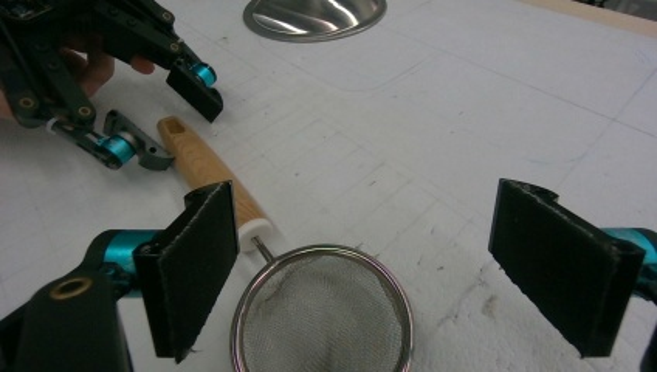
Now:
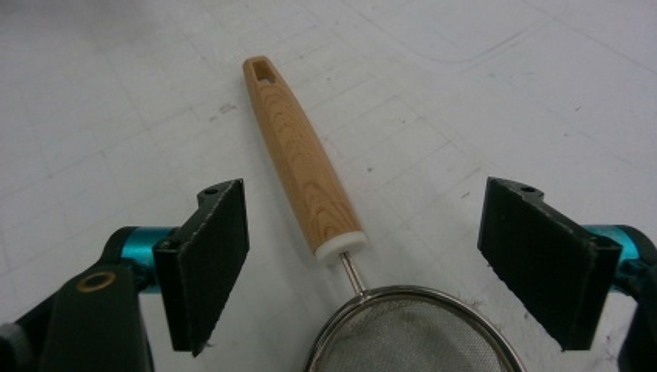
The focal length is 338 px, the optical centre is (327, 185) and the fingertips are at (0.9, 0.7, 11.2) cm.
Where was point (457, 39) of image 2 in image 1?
[368, 73]
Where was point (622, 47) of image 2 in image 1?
[495, 66]
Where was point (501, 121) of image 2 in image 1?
[401, 128]
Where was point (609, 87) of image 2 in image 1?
[485, 95]
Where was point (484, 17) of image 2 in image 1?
[389, 56]
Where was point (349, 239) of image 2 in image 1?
[253, 225]
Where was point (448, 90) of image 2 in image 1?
[360, 110]
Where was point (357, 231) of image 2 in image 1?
[260, 218]
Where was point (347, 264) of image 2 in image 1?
[260, 246]
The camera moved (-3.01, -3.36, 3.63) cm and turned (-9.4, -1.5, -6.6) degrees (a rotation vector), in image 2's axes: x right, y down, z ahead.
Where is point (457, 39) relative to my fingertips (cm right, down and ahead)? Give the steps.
In image 1: (368, 73)
Lens distortion: small
Without the rotation = (368, 73) rotated by (9.4, 1.5, 6.6) degrees = (397, 13)
Disparity in x = 397 − 457 = -60 px
Pixels from centre = 397 − 327 = 70 px
Depth = (focal length × move right − pixels from centre × move ahead) / disparity = (338 × (-3.01) − 70 × 3.63) / (-60) = (-1017.38 − 254.1) / (-60) = -1271.48 / (-60) = 21.2 cm
Right of the camera = (x − centre x) × depth / focal length = (457 − 327) × 21.2 / 338 = 8.2 cm
Down from the camera = (y − centre y) × depth / focal length = (39 − 185) × 21.2 / 338 = -9.2 cm
Offset = (right, down, depth) − fingertips = (8.2, -9.2, 21.2) − (0.9, 0.7, 11.2) = (7.3, -9.9, 10.0) cm
Would the fingertips close on that exact spot? no
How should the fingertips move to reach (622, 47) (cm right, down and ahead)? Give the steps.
In image 1: (495, 66)
Lens distortion: small
Without the rotation = (495, 66) rotated by (9.4, 1.5, 6.6) degrees = (536, 20)
Disparity in x = 536 − 622 = -86 px
Pixels from centre = 536 − 327 = 209 px
Depth = (focal length × move right − pixels from centre × move ahead) / disparity = (338 × (-3.01) − 209 × 3.63) / (-86) = (-1017.38 − 758.67) / (-86) = -1776.05 / (-86) = 20.7 cm
Right of the camera ≈ 18.2 cm
Down from the camera ≈ -8.6 cm
Offset = (right, down, depth) − fingertips = (18.2, -8.6, 20.7) − (0.9, 0.7, 11.2) = (17.3, -9.3, 9.5) cm
Would the fingertips close on that exact spot? no
